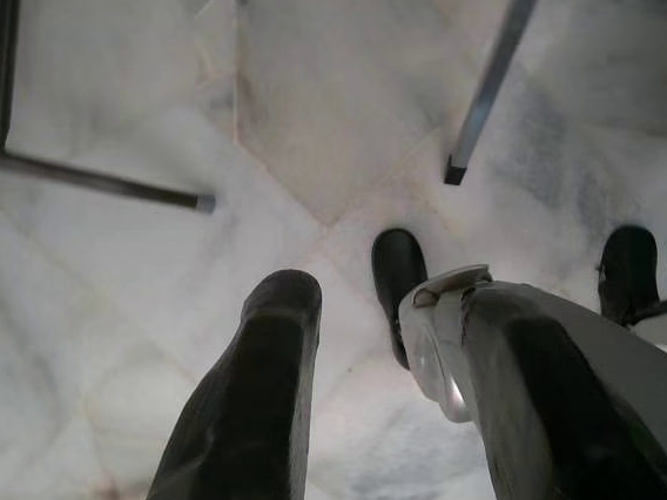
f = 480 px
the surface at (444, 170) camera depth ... 63.5 cm
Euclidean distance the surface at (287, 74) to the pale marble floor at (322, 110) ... 6.6 cm
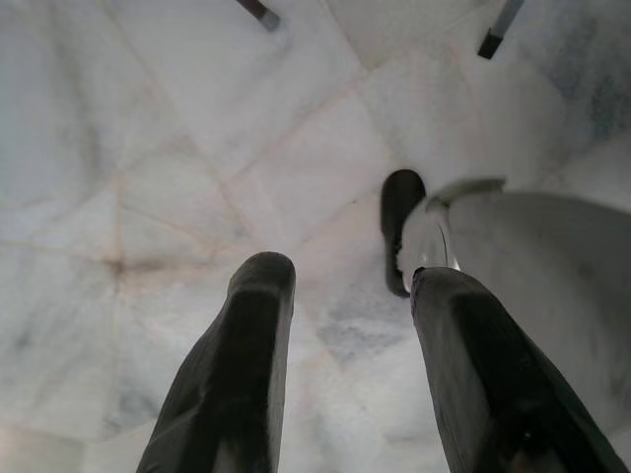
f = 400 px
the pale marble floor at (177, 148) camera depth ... 64.4 cm
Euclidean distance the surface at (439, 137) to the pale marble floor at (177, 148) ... 41.2 cm
